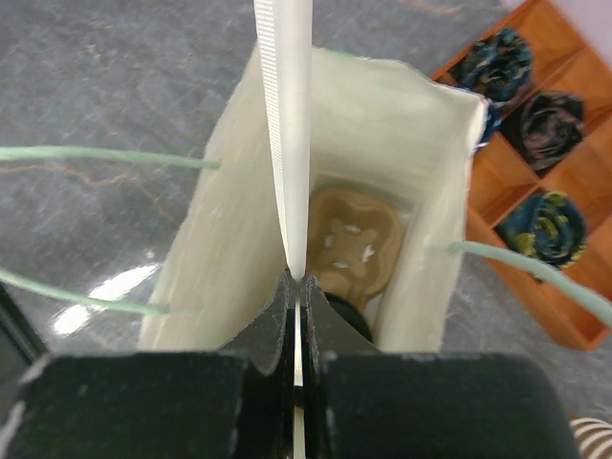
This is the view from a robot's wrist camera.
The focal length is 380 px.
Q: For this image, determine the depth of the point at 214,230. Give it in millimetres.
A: around 205 mm
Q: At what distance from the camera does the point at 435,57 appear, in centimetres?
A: around 48.1 cm
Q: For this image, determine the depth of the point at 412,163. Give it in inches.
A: around 10.2 in
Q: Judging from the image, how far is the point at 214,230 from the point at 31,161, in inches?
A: around 13.6 in
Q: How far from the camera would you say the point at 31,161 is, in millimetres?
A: around 418 mm
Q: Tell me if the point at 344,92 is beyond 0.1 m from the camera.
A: yes
